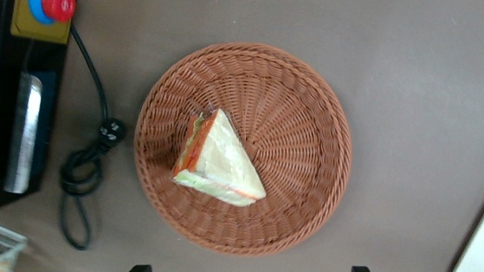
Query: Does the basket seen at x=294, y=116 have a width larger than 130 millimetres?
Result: Yes.
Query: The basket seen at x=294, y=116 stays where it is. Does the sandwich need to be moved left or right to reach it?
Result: right
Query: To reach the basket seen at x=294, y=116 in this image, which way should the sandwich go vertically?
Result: up
